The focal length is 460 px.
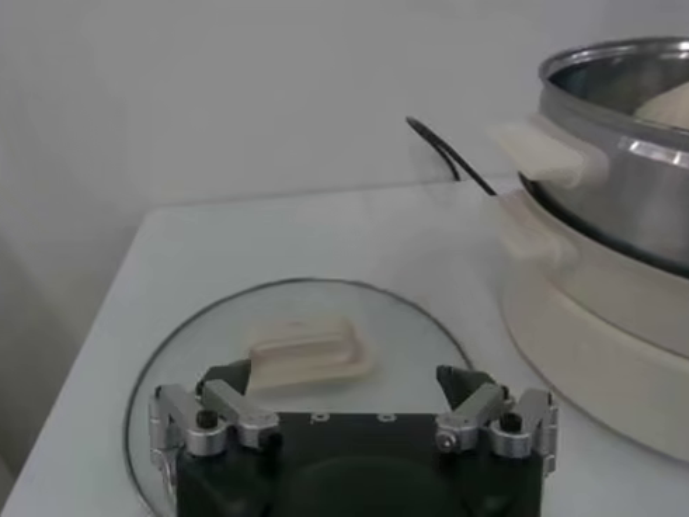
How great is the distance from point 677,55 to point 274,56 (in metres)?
0.403

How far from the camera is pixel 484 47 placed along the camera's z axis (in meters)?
0.585

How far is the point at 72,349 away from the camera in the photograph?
0.743 meters

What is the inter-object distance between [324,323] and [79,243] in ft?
1.550

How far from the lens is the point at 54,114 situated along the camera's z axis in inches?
21.62

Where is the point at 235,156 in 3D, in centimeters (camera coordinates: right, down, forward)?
(-14.8, -13.6, 61.2)

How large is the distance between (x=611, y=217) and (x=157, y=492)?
340 millimetres

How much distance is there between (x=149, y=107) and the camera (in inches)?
22.16

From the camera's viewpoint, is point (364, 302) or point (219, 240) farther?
point (219, 240)

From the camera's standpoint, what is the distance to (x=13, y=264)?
64.6 cm

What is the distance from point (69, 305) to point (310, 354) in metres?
0.531

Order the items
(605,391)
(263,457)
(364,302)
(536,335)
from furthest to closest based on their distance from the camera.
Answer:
1. (364,302)
2. (536,335)
3. (605,391)
4. (263,457)

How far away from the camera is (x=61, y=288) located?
0.679 meters

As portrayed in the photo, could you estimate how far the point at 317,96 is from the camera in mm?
586

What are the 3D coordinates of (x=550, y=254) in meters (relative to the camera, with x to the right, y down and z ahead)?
(0.137, -0.002, 0.315)

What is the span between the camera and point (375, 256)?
52.8cm

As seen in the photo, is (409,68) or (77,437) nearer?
(77,437)
